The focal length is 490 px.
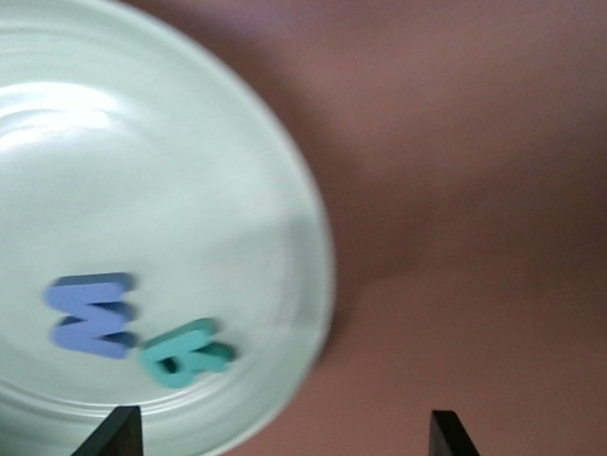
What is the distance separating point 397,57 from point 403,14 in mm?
14

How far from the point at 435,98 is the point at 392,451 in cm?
18.1

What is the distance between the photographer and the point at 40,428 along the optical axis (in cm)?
22.1

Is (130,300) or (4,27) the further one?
(130,300)

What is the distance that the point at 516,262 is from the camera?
20.7cm

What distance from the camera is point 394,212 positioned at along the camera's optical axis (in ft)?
0.646

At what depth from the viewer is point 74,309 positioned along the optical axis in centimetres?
19.9

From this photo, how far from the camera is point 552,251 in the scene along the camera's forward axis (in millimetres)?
206

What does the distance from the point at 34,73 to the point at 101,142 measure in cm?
3.0

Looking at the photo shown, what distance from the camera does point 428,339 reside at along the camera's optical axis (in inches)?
8.77

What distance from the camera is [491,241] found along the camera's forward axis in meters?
0.203

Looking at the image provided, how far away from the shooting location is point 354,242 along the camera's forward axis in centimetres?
20.2

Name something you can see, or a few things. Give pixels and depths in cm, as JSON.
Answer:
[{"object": "mint green plate", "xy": [98, 132], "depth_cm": 17.9}, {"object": "teal letter", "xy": [185, 350], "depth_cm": 20.7}]

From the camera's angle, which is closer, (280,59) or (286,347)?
(280,59)

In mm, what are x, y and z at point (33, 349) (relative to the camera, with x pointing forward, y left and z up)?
(215, 119, -54)

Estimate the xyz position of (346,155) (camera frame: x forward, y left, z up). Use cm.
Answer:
(18.7, -1.7, 2.7)

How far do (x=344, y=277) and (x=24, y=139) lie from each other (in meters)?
0.133

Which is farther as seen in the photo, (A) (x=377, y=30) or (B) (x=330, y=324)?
(B) (x=330, y=324)
